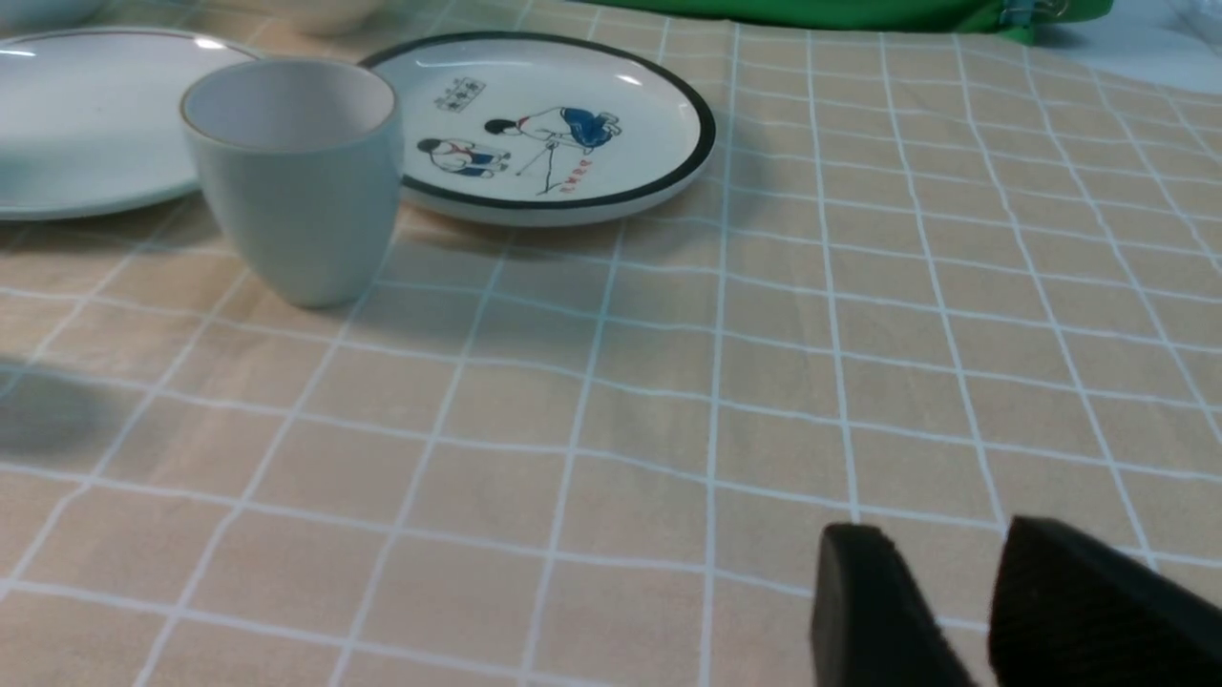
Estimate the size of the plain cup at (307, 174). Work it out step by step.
Actual size ≈ 9.3 cm
Edge pixels: (276, 60), (342, 302)
Size in pixels = √((342 − 276)² + (302 − 60)²) = 251 px
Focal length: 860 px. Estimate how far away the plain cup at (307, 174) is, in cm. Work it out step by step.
Depth = focal length × actual size / size in pixels = 860 × 9.3 / 251 = 31.9 cm
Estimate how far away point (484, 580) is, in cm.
25.6
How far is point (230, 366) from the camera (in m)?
0.31
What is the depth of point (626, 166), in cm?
43.3
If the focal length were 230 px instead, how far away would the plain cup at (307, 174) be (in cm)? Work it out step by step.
Depth = focal length × actual size / size in pixels = 230 × 9.3 / 251 = 8.5 cm
